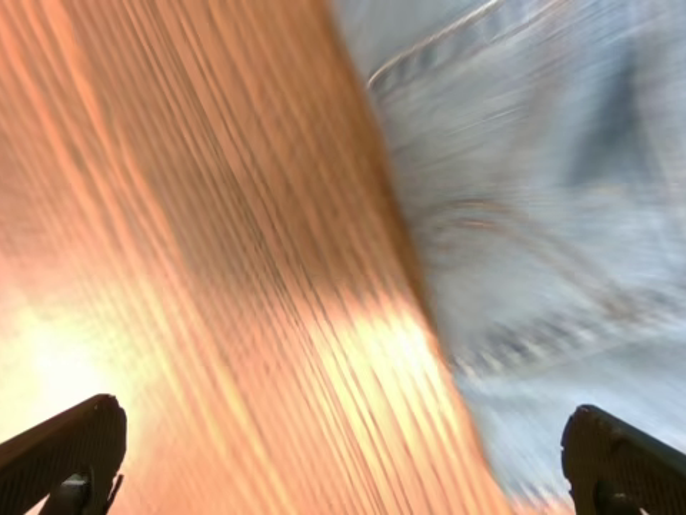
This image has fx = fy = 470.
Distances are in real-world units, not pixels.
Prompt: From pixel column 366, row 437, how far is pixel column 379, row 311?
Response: 62 mm

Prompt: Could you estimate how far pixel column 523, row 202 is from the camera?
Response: 209 mm

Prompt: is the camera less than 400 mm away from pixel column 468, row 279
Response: Yep

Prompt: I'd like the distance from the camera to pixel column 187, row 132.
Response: 200 mm

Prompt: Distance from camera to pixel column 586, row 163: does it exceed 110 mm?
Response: Yep

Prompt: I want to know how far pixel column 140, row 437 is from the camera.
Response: 217 mm

